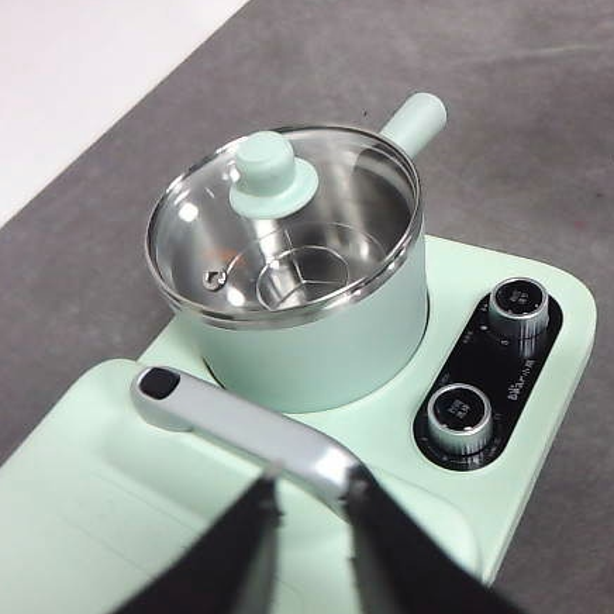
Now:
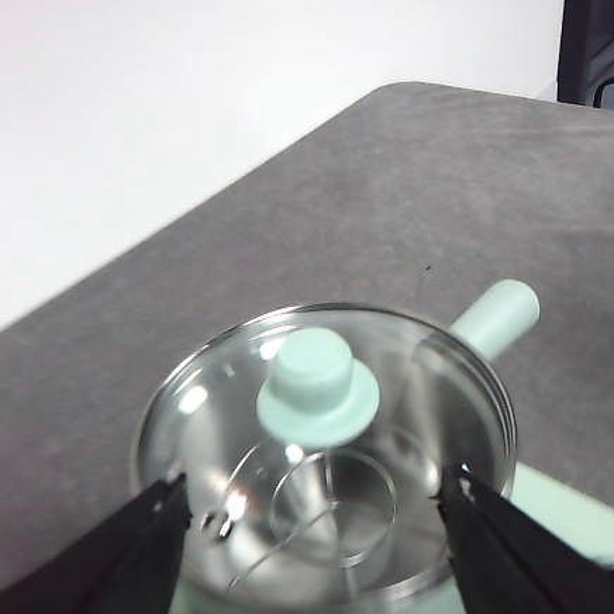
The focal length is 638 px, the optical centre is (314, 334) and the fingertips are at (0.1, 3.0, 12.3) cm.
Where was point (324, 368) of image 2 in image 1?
[272, 156]
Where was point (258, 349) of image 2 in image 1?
[229, 175]
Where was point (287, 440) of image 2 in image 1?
[254, 217]
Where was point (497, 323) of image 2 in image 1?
[413, 127]
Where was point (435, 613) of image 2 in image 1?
[376, 307]
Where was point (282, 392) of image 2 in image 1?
[245, 183]
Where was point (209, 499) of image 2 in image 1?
[209, 267]
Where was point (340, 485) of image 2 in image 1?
[306, 273]
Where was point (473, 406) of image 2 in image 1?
[391, 183]
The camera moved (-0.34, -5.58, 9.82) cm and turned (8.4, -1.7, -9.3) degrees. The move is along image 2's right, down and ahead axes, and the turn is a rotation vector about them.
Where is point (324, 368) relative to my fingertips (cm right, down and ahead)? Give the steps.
In image 1: (272, 156)
Lens distortion: small
Corrected for the turn = (272, 156) rotated by (-8.4, 1.7, 9.3) degrees = (313, 251)
Disparity in y = 251 − 368 = -117 px
Pixels from centre = 251 − 334 = -83 px
Depth = (focal length × move down − pixels from centre × move ahead) / disparity = (638 × (-5.58) − (-83) × 9.82) / (-117) = (-3560.04 − (-815.06)) / (-117) = -2744.98 / (-117) = 23.5 cm
Right of the camera = (x − centre x) × depth / focal length = (324 − 314) × 23.5 / 638 = 0.4 cm
Down from the camera = (y − centre y) × depth / focal length = (368 − 334) × 23.5 / 638 = 1.3 cm
From the fingertips = (right, down, depth) − fingertips = (0.4, 1.3, 23.5) − (0.1, 3.0, 12.3) = (0.3, -1.7, 11.2) cm
Would the fingertips close on that exact spot? no
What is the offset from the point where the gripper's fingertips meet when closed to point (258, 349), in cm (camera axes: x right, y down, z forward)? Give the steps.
In image 1: (229, 175)
Lens distortion: small
Corrected for the turn = (229, 175) rotated by (-8.4, 1.7, 9.3) degrees = (269, 262)
Disparity in y = 262 − 349 = -87 px
Pixels from centre = 262 − 334 = -72 px
Depth = (focal length × move down − pixels from centre × move ahead) / disparity = (638 × (-5.58) − (-72) × 9.82) / (-87) = (-3560.04 − (-707.04)) / (-87) = -2853 / (-87) = 32.8 cm
Right of the camera = (x − centre x) × depth / focal length = (258 − 314) × 32.8 / 638 = -2.9 cm
Down from the camera = (y − centre y) × depth / focal length = (349 − 334) × 32.8 / 638 = 0.8 cm
From the fingertips = (right, down, depth) − fingertips = (-2.9, 0.8, 32.8) − (0.1, 3.0, 12.3) = (-3.0, -2.2, 20.5) cm
Would the fingertips close on that exact spot? no
